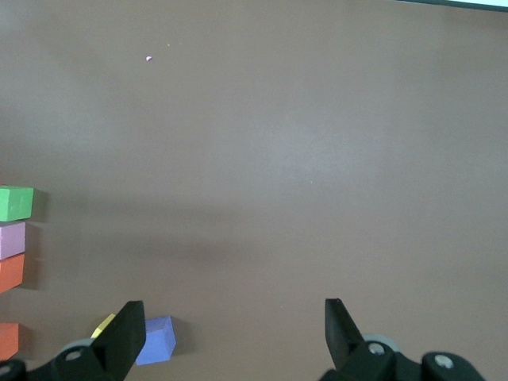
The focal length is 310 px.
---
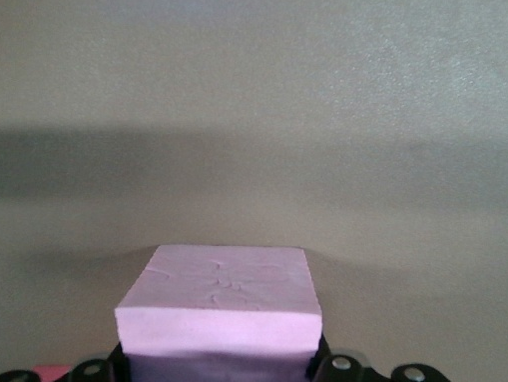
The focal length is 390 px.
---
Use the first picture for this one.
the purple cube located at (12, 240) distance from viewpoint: 57.5 cm
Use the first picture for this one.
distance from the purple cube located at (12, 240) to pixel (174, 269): 30.6 cm
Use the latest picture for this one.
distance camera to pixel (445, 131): 16.1 cm
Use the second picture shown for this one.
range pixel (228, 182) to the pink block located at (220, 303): 6.1 cm
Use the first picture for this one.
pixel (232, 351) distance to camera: 62.4 cm
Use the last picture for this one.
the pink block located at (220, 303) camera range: 11.8 cm
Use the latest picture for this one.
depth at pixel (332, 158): 16.4 cm
